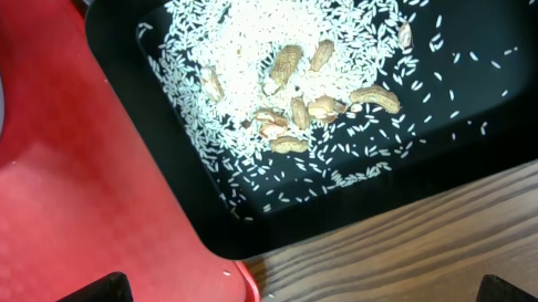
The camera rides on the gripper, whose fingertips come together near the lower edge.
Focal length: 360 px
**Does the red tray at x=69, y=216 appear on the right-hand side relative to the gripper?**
No

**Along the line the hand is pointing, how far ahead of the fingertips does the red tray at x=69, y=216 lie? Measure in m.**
Close to 0.175m.

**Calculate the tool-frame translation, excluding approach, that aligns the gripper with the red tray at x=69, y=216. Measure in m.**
Move the gripper 0.194m left and 0.094m down.

